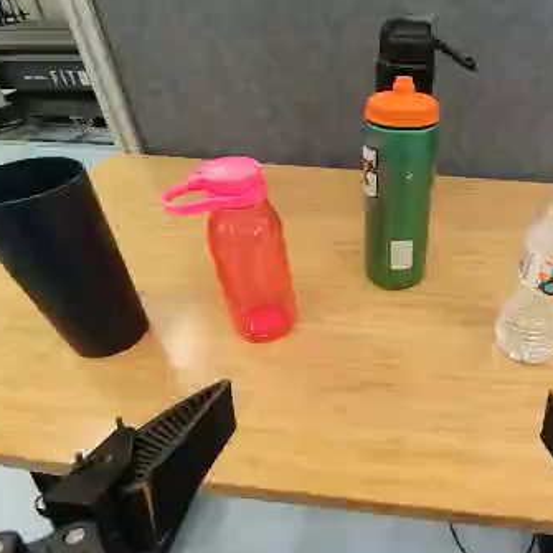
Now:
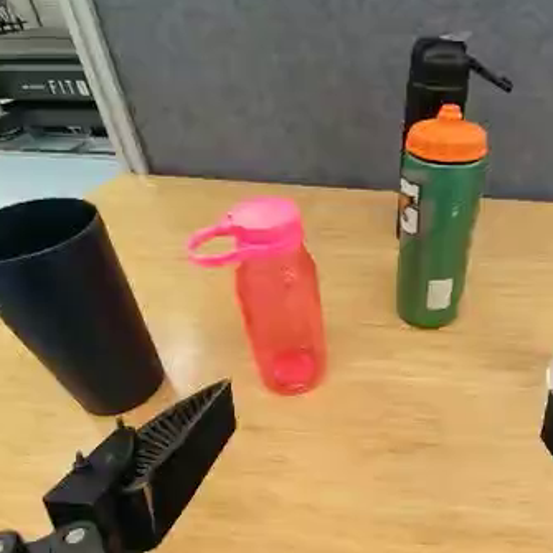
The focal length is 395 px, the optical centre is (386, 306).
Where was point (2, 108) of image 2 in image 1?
[5, 98]
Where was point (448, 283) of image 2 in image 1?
[409, 244]
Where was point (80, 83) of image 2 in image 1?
[81, 73]
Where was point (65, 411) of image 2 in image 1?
[58, 353]
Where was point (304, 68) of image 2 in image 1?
[288, 52]
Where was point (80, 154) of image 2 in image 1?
[81, 143]
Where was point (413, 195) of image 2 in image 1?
[371, 160]
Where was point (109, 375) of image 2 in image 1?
[97, 319]
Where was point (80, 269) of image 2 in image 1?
[68, 216]
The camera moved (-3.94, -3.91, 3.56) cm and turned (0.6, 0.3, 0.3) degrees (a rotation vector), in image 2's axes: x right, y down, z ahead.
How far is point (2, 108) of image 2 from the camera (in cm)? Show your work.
Match in image 1: (5, 98)
Lens distortion: too large to triangulate
Depth ≈ 244.8 cm
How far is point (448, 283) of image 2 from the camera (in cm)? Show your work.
Match in image 1: (409, 244)
Lens distortion: small
Corrected for the turn = (409, 244) rotated by (-0.6, -0.3, -0.3) degrees = (407, 248)
Parallax in x = 407 - 448 = -41 px
Pixels from centre = 407 - 386 = 21 px
Depth = (focal length × move right - pixels from centre × move ahead) / parallax = (395 × (-3.94) - 21 × 3.56) / (-41) = (-1556.3 - 74.76) / (-41) = -1631.06 / (-41) = 39.8 cm
